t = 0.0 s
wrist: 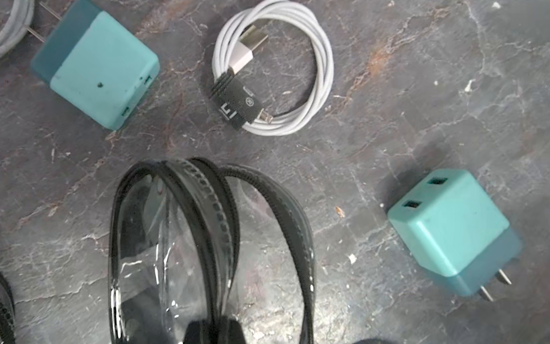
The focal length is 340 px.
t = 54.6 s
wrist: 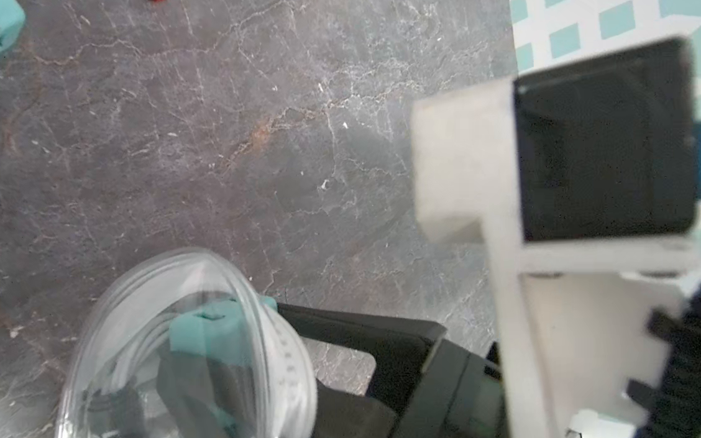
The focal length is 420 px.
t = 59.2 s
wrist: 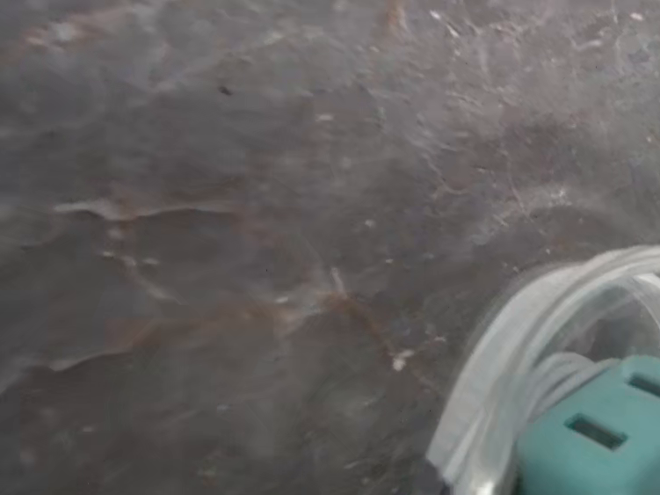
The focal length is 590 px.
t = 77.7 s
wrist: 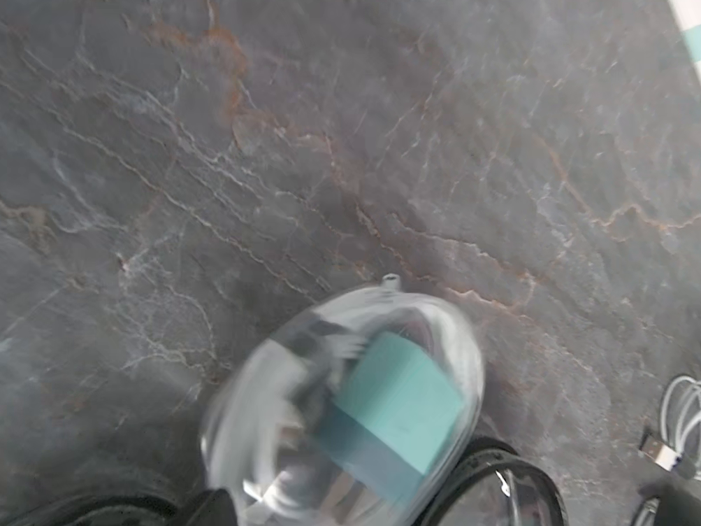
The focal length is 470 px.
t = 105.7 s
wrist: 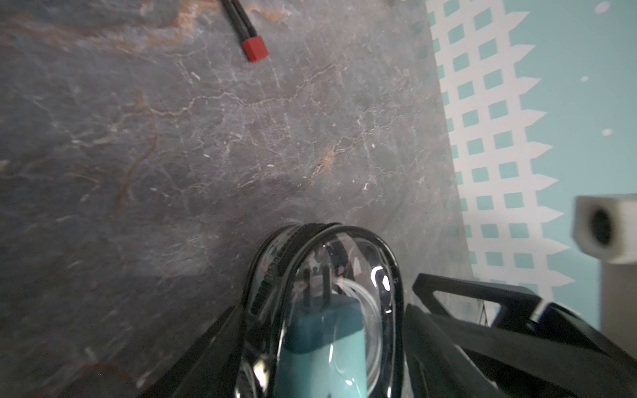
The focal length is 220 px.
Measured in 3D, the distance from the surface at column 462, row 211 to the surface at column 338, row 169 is 47.4 cm.
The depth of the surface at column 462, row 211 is 53.0 cm.
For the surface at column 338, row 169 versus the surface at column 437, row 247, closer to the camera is the surface at column 338, row 169.
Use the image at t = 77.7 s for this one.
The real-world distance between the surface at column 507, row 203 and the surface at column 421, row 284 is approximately 7.0 cm.
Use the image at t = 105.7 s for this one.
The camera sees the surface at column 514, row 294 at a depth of 15.7 cm.
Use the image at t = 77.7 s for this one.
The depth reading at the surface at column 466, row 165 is 23.5 cm.
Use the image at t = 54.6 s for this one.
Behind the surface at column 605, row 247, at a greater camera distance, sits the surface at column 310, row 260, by 16.6 cm.
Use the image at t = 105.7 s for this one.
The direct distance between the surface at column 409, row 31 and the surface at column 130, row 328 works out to 47.8 cm.
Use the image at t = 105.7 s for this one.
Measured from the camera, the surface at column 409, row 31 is 37.8 cm away.
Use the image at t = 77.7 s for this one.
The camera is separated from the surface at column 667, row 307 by 31.5 cm.
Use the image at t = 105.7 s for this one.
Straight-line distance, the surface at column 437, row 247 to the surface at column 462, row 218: 19.6 cm.
